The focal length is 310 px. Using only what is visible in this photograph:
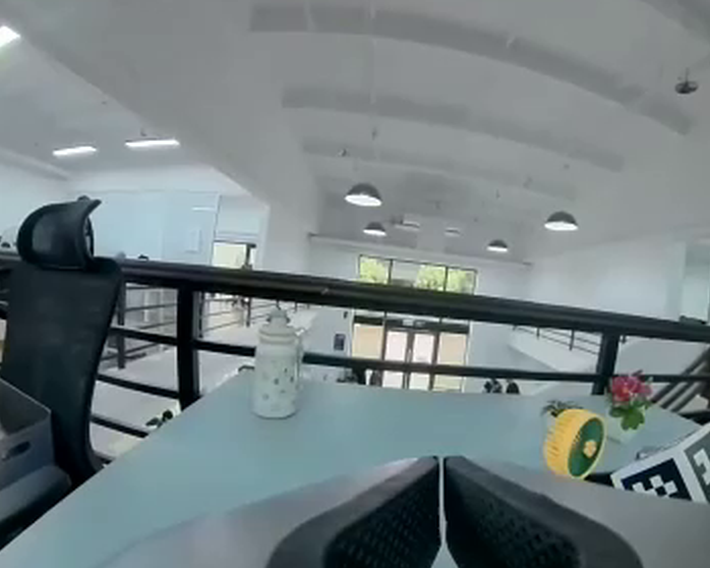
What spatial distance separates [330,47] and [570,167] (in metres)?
3.76

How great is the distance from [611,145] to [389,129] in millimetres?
3155

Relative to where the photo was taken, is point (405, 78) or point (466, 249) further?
point (466, 249)

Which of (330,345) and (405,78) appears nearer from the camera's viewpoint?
(405,78)

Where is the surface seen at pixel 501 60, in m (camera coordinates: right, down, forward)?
(1.316, -2.283, 2.493)

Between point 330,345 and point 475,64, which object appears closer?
point 475,64

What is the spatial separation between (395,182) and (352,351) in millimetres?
3761

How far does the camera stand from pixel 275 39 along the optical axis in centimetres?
292.0

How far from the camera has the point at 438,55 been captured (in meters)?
2.78

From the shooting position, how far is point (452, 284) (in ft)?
20.08

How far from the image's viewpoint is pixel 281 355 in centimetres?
54.2

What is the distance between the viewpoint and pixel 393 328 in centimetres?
692.1

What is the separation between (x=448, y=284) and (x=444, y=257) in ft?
1.93

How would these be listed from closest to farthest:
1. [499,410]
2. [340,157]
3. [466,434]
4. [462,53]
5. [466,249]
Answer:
[466,434] < [499,410] < [462,53] < [340,157] < [466,249]

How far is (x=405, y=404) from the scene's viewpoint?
2.220 ft

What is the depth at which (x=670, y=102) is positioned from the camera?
2.03 metres

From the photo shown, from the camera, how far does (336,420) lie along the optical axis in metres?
0.58

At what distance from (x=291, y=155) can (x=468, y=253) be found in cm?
380.3

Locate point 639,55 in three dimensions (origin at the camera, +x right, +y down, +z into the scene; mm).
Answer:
(2440, -2253, 1737)

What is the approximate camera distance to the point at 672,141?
247.3 centimetres

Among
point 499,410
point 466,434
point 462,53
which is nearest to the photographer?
point 466,434

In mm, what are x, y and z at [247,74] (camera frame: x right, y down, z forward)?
(-1268, -2280, 3134)

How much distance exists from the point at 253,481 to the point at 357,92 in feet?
14.18
